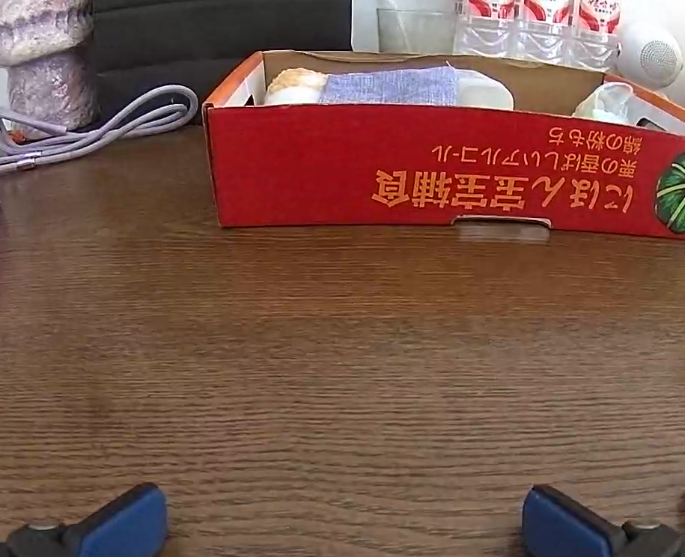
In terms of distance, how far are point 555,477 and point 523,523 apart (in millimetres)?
33

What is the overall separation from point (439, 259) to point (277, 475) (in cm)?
15.3

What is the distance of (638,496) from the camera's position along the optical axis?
0.152 meters

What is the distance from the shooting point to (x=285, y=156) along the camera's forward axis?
0.291 m

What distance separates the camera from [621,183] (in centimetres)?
29.6

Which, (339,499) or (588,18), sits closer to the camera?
(339,499)

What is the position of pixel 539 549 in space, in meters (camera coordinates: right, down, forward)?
(0.049, 0.066, 0.120)

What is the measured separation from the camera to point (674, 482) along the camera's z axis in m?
0.155

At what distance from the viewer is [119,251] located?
294 millimetres

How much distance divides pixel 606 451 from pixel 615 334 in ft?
0.244

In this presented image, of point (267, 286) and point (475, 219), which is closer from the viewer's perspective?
point (267, 286)

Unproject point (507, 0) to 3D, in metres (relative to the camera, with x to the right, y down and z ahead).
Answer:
(0.171, -0.300, 0.525)

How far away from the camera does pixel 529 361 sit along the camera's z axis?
0.695 feet

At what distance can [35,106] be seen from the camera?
0.522m

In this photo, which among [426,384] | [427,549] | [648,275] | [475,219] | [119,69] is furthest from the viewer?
[119,69]

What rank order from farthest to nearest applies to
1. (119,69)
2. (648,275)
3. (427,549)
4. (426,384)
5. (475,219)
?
(119,69) → (475,219) → (648,275) → (426,384) → (427,549)

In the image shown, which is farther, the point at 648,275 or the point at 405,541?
the point at 648,275

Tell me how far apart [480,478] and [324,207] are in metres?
0.185

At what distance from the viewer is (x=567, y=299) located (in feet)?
0.824

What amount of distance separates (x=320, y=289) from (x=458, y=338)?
0.068 metres

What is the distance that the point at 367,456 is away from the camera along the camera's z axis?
17.1 centimetres

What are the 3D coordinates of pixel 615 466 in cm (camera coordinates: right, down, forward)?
(9.2, 6.0, 16.3)

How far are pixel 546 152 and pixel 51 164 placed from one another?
0.407 meters
